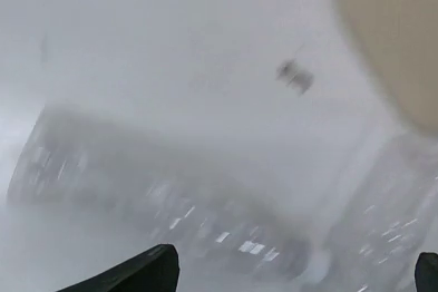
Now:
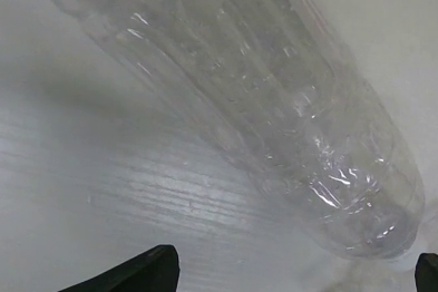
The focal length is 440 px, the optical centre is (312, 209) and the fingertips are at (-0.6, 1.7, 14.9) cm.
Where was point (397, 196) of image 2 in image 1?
[296, 236]
